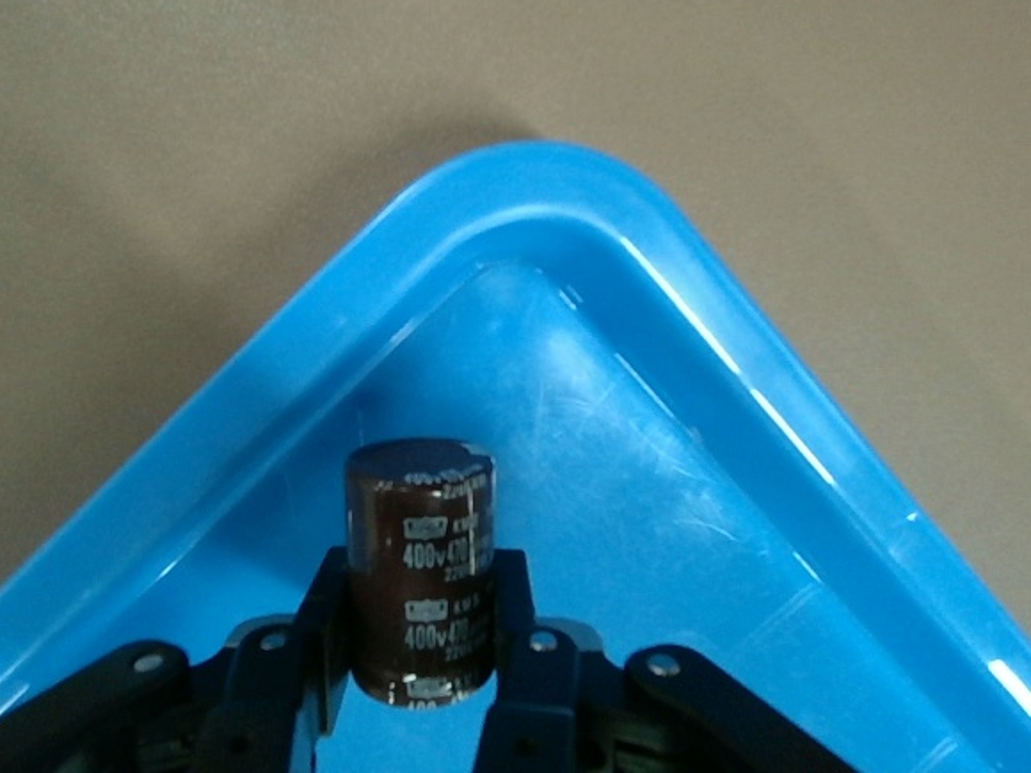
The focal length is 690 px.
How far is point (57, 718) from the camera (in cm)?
9.7
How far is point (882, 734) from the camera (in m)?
0.191
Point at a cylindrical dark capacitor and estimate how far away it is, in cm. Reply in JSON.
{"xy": [420, 493], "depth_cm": 11.9}
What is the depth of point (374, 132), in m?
0.145
